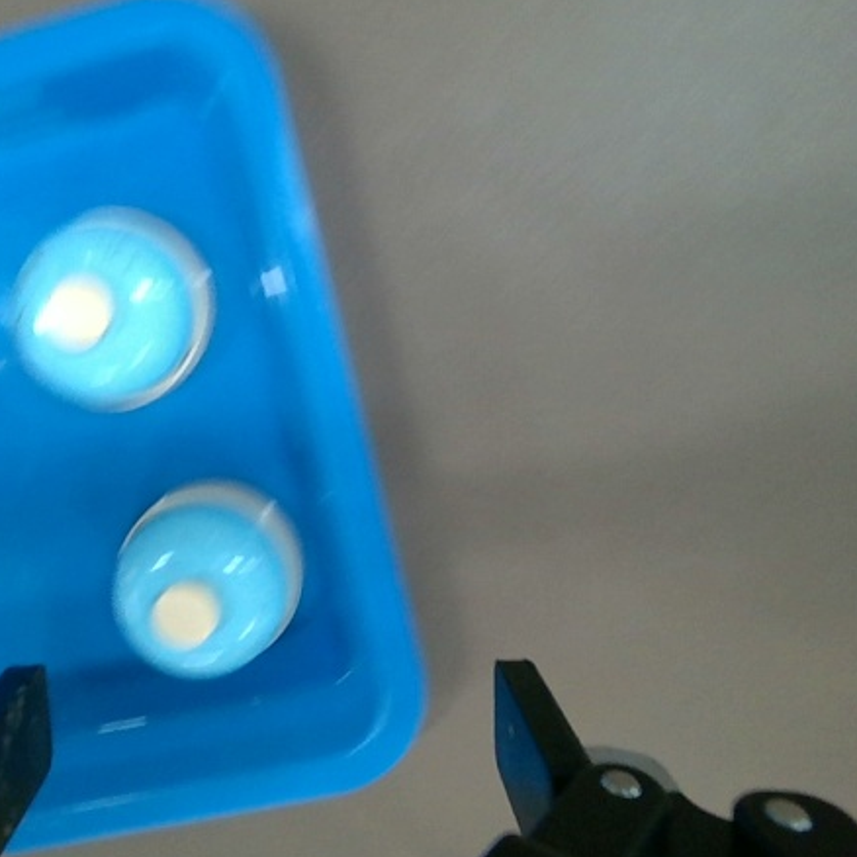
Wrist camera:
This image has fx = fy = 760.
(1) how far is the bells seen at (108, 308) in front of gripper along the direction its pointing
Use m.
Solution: Approximately 0.072 m.
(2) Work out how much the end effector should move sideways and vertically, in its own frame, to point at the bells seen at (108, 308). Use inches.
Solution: It's 2.0 in to the left and 3.1 in up in the gripper's frame.
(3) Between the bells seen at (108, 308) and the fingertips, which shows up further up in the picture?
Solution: In the picture, the bells seen at (108, 308) appears further up.
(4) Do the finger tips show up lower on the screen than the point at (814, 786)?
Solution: No.
